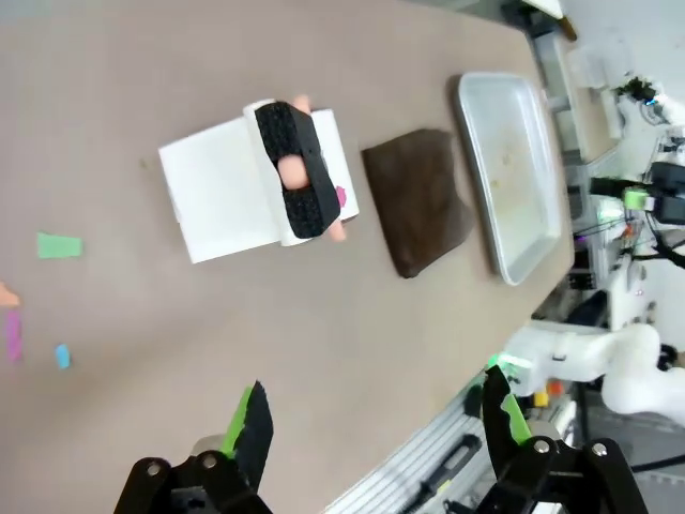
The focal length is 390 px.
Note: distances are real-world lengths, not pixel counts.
point (64, 71) → point (422, 467) length: 882 mm.
true distance point (284, 233) to point (302, 230): 67 mm.
depth reading for point (186, 170): 296 mm.
